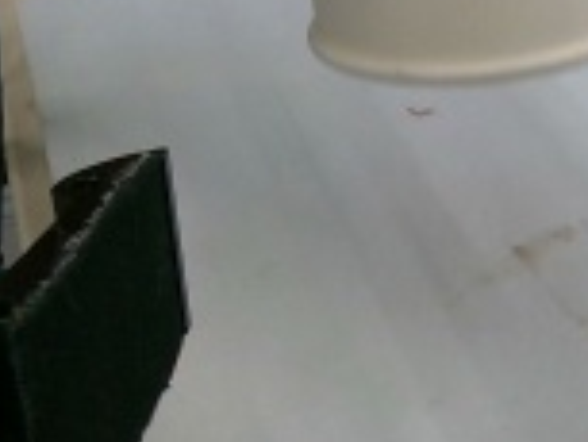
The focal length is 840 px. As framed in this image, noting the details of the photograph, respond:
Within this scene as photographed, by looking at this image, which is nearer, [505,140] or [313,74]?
[505,140]

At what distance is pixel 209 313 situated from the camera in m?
0.279

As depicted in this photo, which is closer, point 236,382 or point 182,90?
point 236,382

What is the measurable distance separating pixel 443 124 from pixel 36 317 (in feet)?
0.909

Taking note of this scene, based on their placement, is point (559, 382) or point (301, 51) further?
point (301, 51)

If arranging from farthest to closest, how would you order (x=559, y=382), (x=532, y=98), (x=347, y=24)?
(x=532, y=98) → (x=559, y=382) → (x=347, y=24)

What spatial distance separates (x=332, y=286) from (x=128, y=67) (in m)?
0.185

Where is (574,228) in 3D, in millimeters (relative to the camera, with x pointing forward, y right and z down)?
(279, 97, 3)

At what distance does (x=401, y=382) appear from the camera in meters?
0.244

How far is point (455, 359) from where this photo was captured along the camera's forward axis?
0.806 feet

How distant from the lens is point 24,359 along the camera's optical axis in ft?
0.243

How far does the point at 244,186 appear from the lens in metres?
0.327

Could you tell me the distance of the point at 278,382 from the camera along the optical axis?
25.2cm

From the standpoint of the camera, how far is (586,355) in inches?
9.38

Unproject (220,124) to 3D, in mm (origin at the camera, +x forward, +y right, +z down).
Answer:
(363, -29, -40)

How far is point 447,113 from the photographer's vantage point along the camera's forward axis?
13.46 inches

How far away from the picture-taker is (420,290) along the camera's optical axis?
27.0cm

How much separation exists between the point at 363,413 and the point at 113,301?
0.157 m

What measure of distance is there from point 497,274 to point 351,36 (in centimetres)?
13.4

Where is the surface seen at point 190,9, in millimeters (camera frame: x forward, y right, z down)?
(447, -52, -109)

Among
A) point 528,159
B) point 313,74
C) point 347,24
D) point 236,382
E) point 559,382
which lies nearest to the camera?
point 347,24

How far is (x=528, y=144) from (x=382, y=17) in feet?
0.600

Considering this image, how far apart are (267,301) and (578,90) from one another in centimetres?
16.4
